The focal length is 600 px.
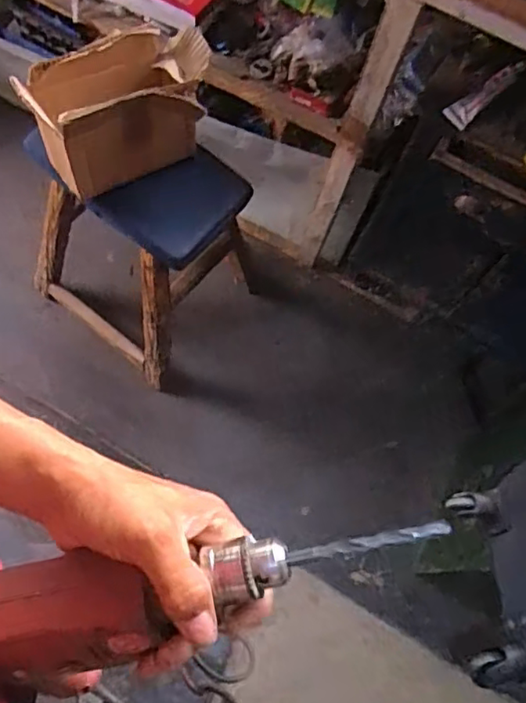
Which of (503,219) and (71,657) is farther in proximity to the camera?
(503,219)

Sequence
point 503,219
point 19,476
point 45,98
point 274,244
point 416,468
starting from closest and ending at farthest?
1. point 19,476
2. point 45,98
3. point 503,219
4. point 416,468
5. point 274,244

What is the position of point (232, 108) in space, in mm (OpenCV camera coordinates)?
(-58, -453, 1084)

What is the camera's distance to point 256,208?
1.244 metres

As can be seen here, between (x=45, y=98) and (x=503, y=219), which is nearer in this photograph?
(x=45, y=98)

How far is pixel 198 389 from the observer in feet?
3.972

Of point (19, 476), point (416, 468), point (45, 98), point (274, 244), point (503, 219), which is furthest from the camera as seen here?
point (274, 244)

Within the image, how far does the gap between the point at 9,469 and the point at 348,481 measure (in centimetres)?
93.6

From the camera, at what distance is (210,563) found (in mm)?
333

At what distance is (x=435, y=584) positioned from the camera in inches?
45.15

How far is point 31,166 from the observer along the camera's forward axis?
126.1cm

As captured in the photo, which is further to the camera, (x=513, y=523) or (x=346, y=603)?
(x=346, y=603)

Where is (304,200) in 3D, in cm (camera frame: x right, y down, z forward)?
(8.3, -30.9, 120.9)

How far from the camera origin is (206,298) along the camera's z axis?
128.0 cm

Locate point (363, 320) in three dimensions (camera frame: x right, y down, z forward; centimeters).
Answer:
(21.2, -6.7, 128.9)

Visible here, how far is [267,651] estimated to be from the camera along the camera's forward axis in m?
1.112

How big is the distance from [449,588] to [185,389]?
0.606 m

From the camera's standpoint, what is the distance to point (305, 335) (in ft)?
4.219

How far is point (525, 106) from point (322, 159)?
34.3cm

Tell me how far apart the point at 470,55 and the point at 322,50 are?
0.238m

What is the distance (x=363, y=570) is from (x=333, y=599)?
79 millimetres

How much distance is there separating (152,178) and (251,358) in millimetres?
483

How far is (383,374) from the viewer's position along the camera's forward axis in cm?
122.6
